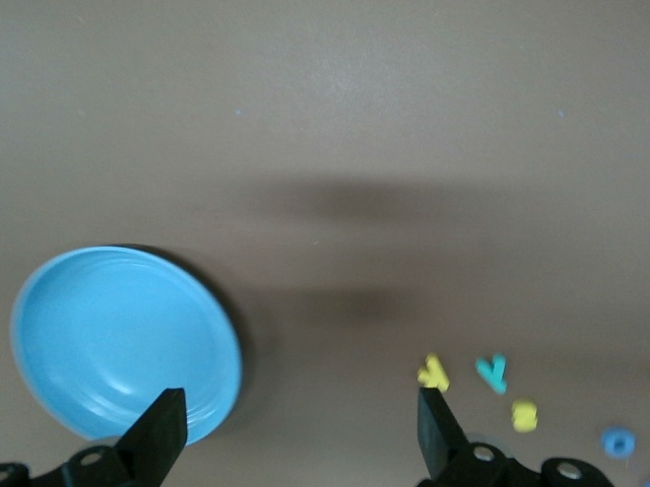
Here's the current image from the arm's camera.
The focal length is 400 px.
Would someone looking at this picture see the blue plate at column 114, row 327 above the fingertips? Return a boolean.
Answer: true
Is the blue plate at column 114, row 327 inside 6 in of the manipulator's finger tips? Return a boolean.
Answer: false
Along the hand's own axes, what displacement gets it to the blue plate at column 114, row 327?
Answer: 7.2 in to the left, then 1.0 in down, then 7.3 in forward
